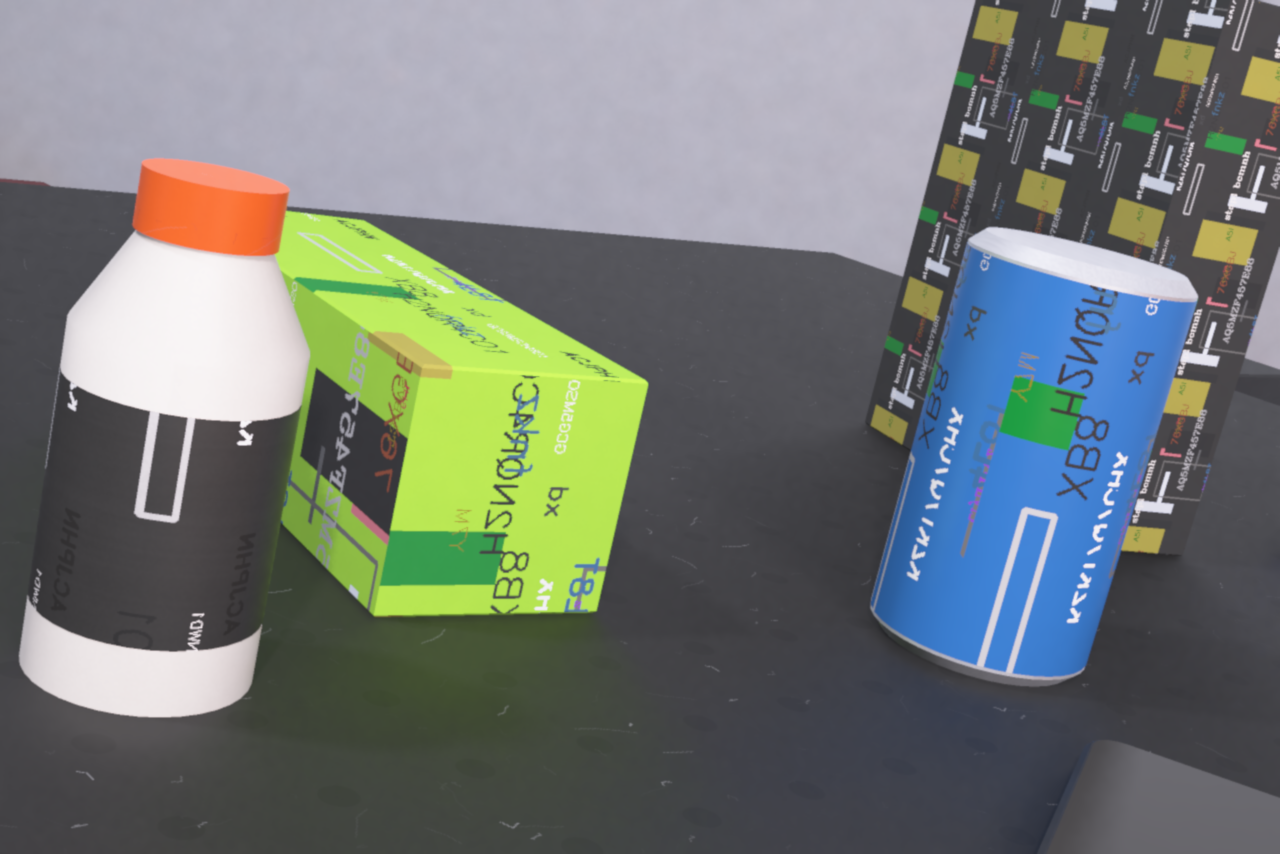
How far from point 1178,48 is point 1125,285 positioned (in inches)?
7.98

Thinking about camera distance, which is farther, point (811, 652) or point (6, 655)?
point (811, 652)

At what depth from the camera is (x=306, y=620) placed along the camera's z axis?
1.406ft

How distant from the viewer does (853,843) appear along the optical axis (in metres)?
0.38

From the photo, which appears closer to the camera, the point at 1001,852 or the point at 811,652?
the point at 1001,852

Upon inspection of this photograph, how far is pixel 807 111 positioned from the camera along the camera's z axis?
334.5cm

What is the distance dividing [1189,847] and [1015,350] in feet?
0.47

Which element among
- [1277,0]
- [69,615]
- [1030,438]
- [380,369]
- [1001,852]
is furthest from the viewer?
[1277,0]

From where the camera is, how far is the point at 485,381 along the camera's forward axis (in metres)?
0.43

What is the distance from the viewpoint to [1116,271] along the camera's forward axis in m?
0.47

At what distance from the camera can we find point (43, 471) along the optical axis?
19.29 inches

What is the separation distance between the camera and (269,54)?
348.7 cm

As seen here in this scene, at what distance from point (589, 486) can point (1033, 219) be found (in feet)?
1.00

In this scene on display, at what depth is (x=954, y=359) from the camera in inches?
19.31

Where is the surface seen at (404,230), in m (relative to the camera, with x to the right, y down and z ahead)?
(-0.139, -0.116, 1.022)

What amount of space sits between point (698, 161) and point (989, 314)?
2.96m

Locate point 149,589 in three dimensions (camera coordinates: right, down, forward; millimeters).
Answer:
(-100, 33, 353)

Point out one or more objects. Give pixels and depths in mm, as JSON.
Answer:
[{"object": "bottle", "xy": [169, 454], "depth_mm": 346}, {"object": "box", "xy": [447, 435], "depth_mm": 433}]
